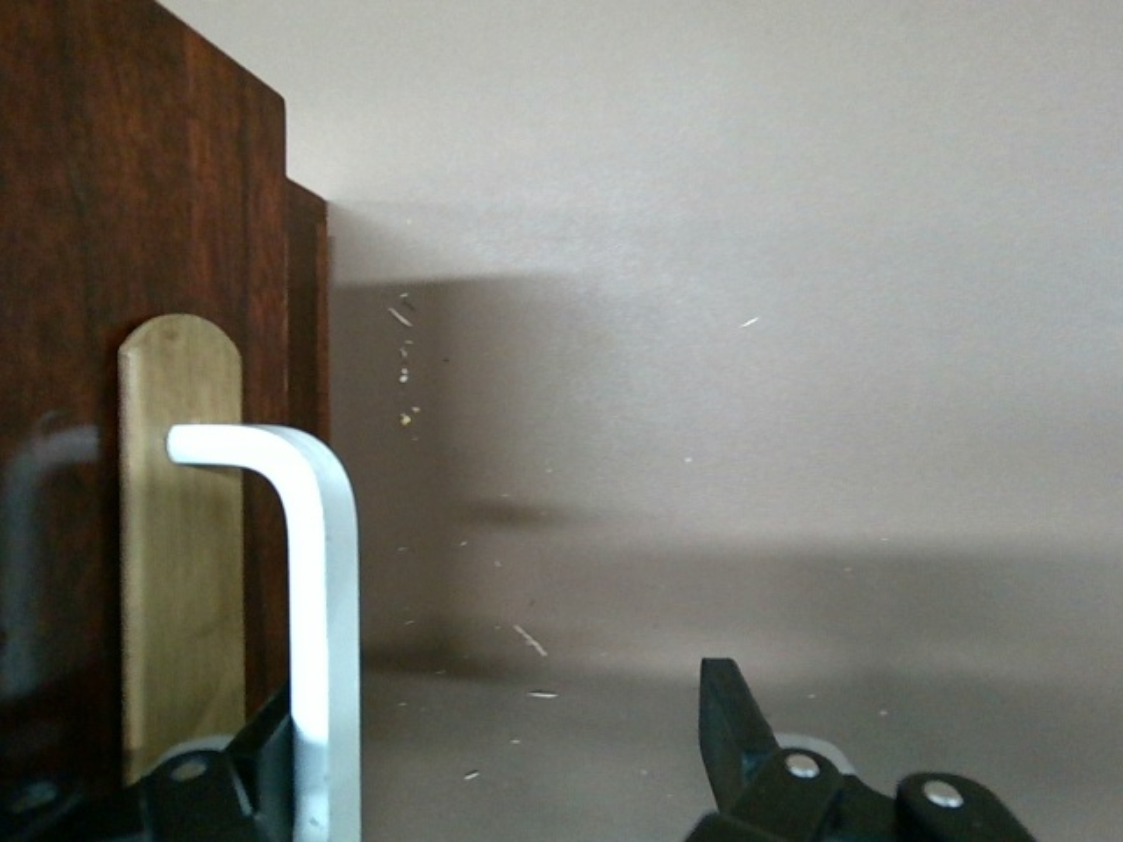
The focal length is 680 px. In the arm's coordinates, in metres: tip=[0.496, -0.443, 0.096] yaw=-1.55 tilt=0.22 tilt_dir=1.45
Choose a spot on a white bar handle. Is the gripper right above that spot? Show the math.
White bar handle: pixel (309, 481)
Going straight down, the gripper lands at: (597, 571)
Offset right in the image ≈ -0.026 m
Offset up in the image ≈ 0.057 m
Image right, in the arm's axes = (cos(yaw), sin(yaw)) = (cos(-1.55), sin(-1.55)) = (0.021, -1.000)
Image up, in the arm's axes = (-sin(yaw), cos(yaw)) = (1.000, 0.021)
Move = offset right * image right + offset up * image up = -0.026 * (0.021, -1.000) + 0.057 * (1.000, 0.021) = (0.056, 0.027) m
Goal = tip + move = (0.496, -0.443) + (0.056, 0.027) = (0.552, -0.416) m
Length of the move = sqrt(0.056^2 + 0.027^2) = 0.062 m
Lined up (within 0.02 m)? 0.062 >= 0.02, so no
